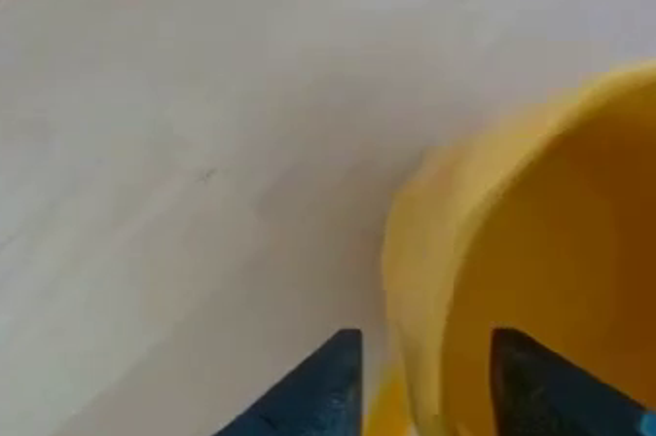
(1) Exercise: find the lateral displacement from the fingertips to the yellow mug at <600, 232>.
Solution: 5.4 cm to the right
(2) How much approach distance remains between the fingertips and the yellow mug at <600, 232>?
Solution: approx. 6.8 cm
